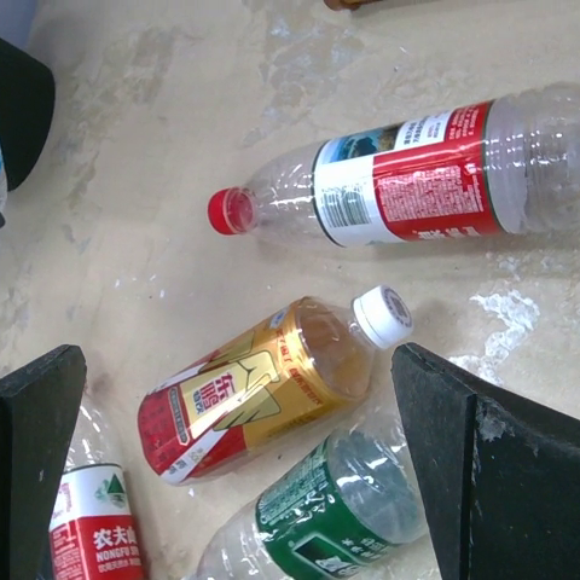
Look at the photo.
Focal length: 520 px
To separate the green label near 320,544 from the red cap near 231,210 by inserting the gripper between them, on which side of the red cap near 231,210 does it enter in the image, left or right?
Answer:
right
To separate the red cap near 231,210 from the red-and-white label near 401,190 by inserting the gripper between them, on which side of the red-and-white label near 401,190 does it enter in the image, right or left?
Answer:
left
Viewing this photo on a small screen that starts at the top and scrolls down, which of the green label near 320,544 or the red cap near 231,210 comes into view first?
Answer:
the red cap
